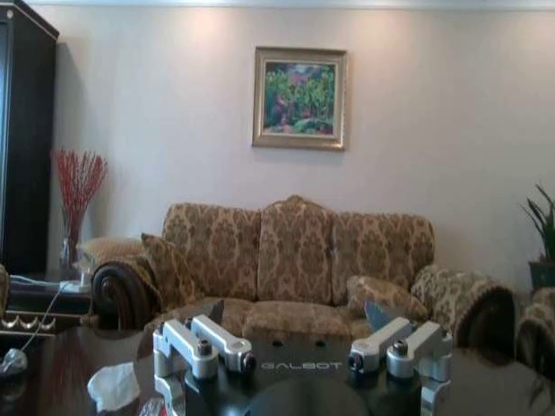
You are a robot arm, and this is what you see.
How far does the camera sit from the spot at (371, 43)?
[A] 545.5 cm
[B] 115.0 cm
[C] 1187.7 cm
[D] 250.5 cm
D
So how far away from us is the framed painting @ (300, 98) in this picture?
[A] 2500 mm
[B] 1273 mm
A
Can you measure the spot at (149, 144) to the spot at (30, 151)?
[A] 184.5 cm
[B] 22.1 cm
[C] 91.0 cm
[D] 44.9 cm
C
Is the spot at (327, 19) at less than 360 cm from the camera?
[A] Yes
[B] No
A
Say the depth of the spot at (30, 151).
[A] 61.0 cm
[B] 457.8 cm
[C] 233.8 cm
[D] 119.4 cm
C
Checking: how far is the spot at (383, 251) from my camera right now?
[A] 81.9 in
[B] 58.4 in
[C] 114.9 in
A
